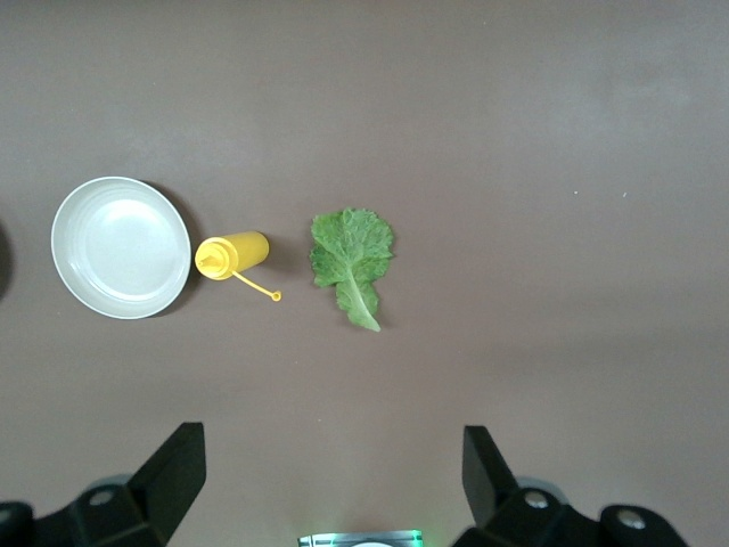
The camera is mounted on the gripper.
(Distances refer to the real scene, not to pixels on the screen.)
Give an estimate of the distance between the spot at x=684, y=283 and the spot at x=435, y=38.
47.4 cm
Can you estimate how far the spot at x=543, y=304 is from the spot at x=303, y=360?
35.4 cm
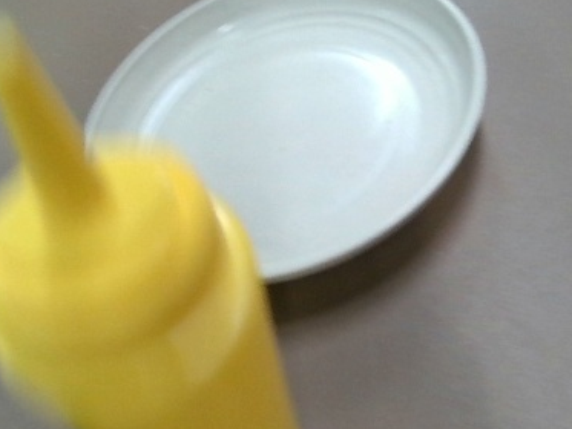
Give an estimate of the distance between the spot at x=305, y=411 and the spot at x=55, y=39.
33.3 cm
Can you estimate how far the spot at x=105, y=235 is from the spot at x=26, y=186?
1.5 cm
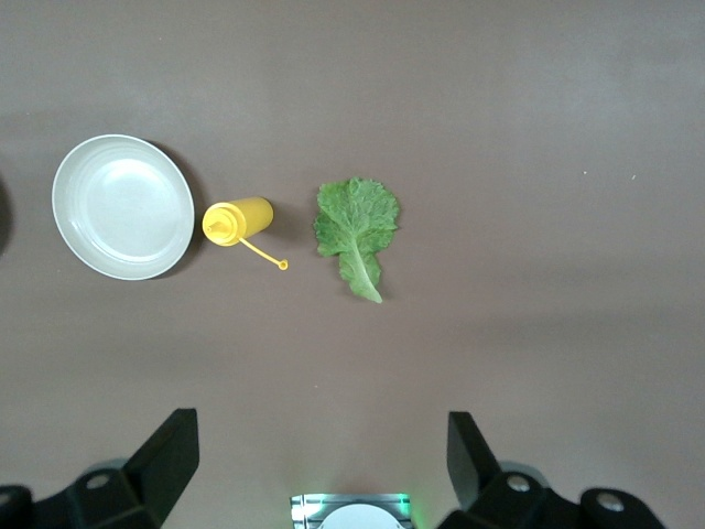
Give an estimate of the distance between the spot at x=205, y=400 and the spot at x=423, y=257.
40.8 cm
Can you estimate how far the spot at x=605, y=400 is from the spot at x=52, y=341?
85.8 cm
